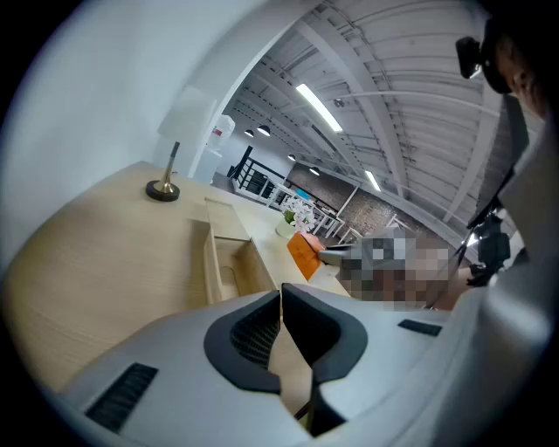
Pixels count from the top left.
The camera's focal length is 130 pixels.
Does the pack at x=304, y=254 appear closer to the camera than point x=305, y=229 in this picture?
yes
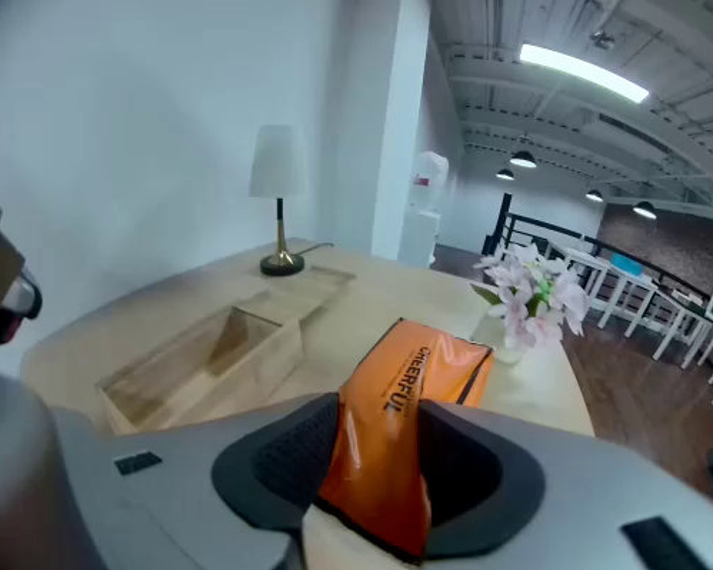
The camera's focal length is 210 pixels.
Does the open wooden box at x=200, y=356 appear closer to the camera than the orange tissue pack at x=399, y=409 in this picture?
no
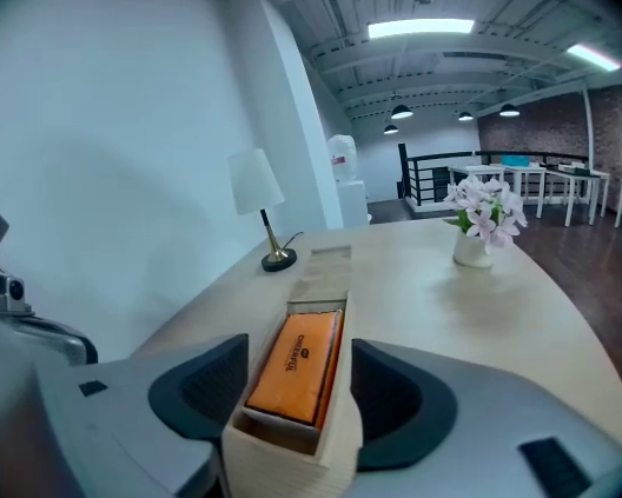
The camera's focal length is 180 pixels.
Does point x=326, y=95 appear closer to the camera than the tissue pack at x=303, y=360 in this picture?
no
